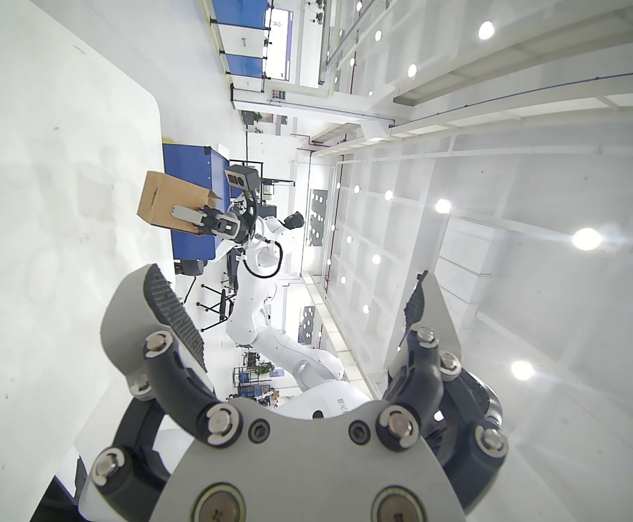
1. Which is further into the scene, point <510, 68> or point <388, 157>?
point <388, 157>
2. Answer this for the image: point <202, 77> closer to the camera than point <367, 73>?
Yes
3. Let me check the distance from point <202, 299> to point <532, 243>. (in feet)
16.7
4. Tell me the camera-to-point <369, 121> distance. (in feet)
17.0
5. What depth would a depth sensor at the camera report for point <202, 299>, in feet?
13.6
